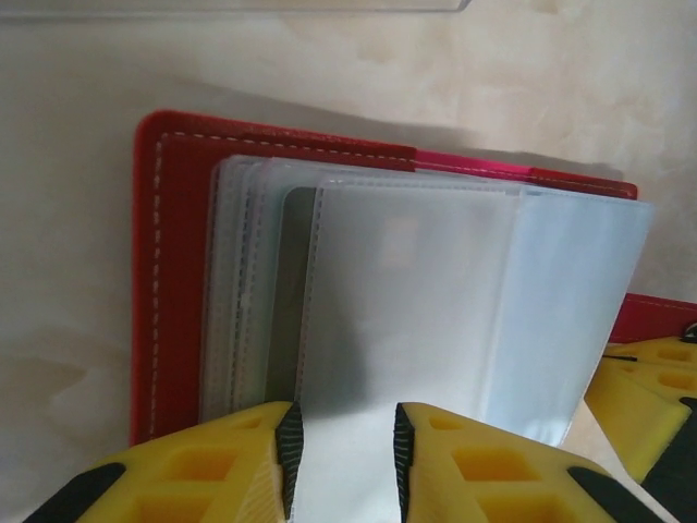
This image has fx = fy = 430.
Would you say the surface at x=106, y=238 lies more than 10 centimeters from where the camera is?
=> No.
